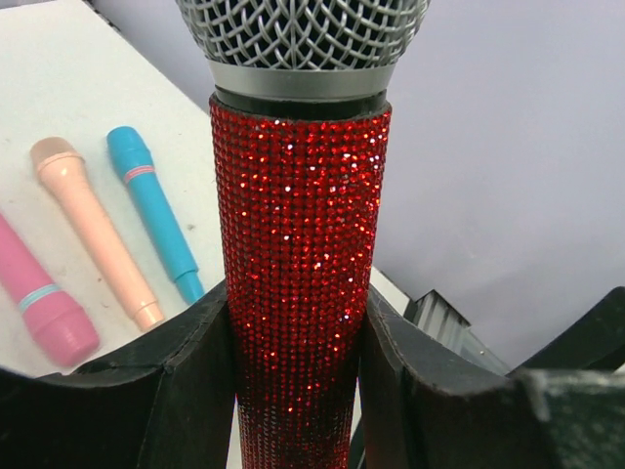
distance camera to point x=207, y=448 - 90 mm
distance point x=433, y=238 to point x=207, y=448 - 622 mm
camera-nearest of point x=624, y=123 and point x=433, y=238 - Point x=624, y=123
